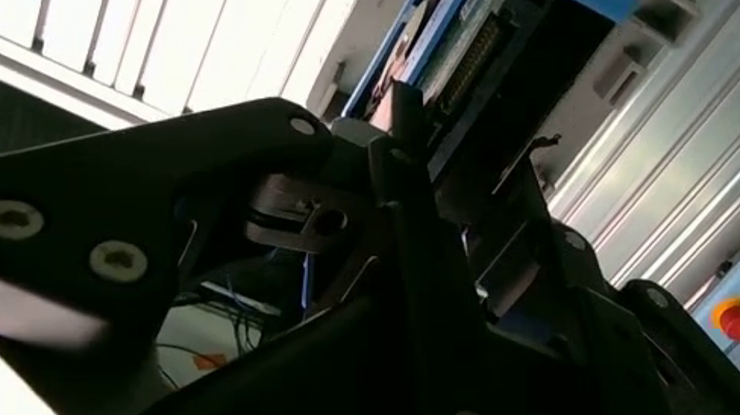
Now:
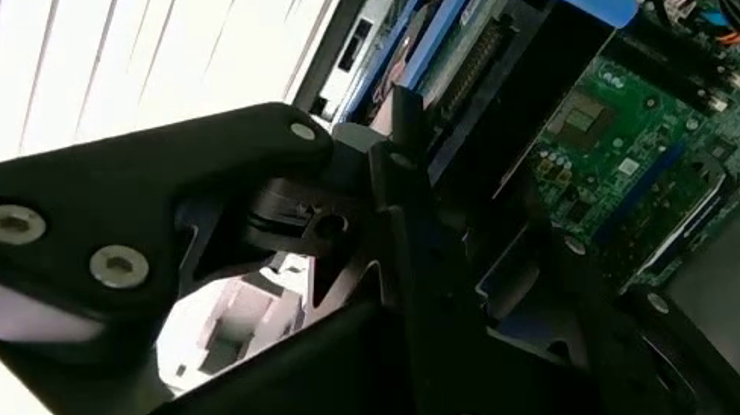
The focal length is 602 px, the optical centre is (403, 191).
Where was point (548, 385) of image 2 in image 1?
on the gripper
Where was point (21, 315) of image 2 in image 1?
on the gripper
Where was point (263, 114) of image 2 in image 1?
on the gripper
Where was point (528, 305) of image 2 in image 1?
on the gripper
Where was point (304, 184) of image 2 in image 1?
on the gripper
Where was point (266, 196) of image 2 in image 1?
on the gripper
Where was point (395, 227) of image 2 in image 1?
on the gripper
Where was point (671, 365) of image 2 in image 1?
on the gripper
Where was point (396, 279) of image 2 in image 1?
on the gripper
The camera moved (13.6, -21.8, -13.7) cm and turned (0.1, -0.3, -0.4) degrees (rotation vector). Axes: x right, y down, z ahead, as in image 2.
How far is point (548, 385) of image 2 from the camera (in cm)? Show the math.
Match in image 1: it moves with the camera, so can't triangulate
Estimated depth: about 8.5 cm
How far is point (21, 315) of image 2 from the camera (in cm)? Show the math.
Match in image 1: it moves with the camera, so can't triangulate
Estimated depth: about 6.4 cm
